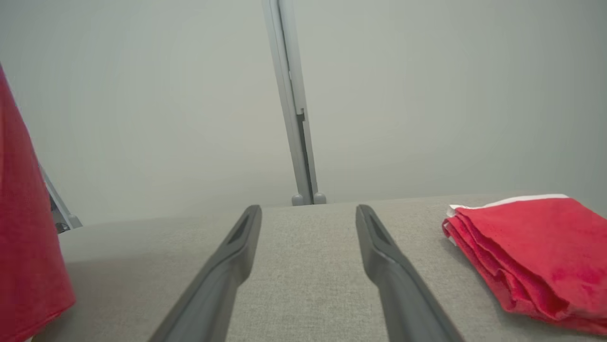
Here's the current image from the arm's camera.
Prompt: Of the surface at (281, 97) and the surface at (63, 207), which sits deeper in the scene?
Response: The surface at (63, 207).

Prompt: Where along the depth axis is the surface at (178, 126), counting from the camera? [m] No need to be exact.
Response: Roughly 0.71 metres.

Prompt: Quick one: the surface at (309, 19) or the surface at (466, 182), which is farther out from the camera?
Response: The surface at (466, 182).

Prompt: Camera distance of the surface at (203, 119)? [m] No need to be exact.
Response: Roughly 0.69 metres.

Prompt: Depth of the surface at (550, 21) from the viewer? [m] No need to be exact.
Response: Roughly 0.48 metres.

